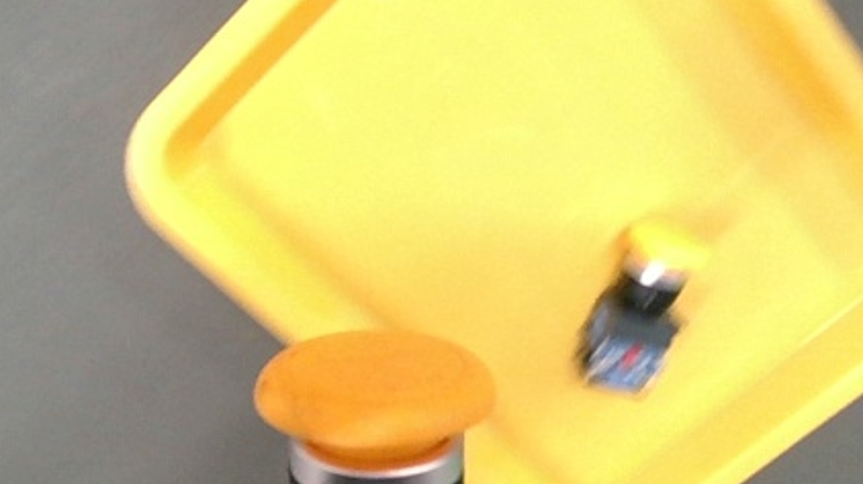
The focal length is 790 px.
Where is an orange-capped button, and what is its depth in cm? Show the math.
Pixel: (377, 399)
Edges: (256, 400), (491, 400)
Apparent span = 491 - 256 = 235 px
True span ≈ 3.8 cm
Distance = focal length · true span / apparent span = 790 · 3.8 / 235 = 12.8 cm
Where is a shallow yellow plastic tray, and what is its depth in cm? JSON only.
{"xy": [549, 39], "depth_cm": 34.9}
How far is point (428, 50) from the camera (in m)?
0.348
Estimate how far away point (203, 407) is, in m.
0.411
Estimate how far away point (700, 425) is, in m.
0.427
